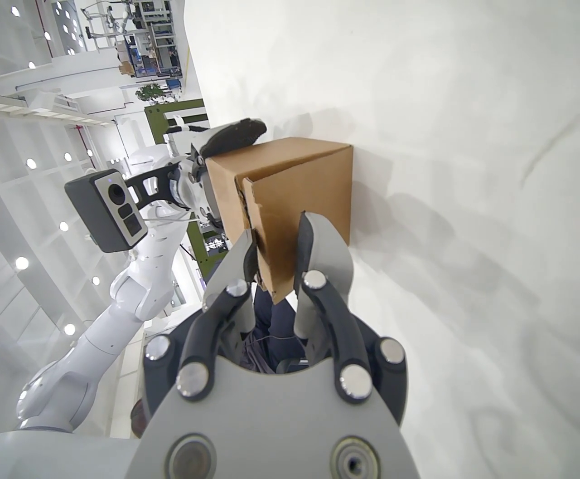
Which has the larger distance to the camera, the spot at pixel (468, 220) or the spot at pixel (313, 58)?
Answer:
spot at pixel (313, 58)
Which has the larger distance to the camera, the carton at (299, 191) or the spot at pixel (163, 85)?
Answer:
spot at pixel (163, 85)
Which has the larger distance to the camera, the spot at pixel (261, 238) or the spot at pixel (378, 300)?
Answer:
spot at pixel (378, 300)
